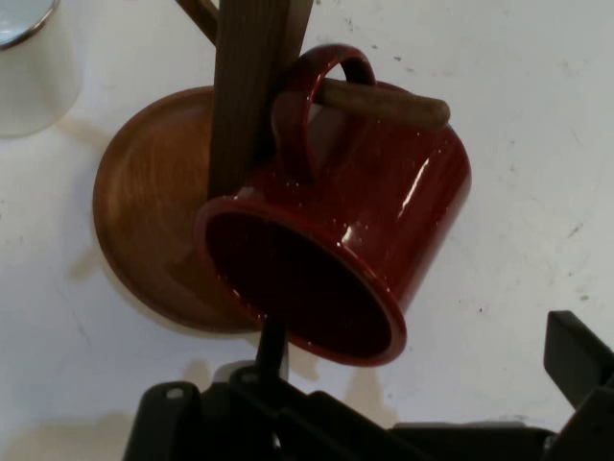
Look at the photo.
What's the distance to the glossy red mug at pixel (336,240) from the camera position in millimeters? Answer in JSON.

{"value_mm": 205}

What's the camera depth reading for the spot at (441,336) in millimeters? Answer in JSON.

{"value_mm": 333}

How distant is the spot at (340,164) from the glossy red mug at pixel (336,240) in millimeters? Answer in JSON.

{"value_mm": 33}

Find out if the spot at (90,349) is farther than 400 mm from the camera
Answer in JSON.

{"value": false}

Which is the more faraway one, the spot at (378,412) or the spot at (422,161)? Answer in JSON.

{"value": "spot at (378,412)"}

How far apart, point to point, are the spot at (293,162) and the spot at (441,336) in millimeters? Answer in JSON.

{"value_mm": 168}

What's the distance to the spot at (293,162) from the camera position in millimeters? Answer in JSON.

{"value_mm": 214}

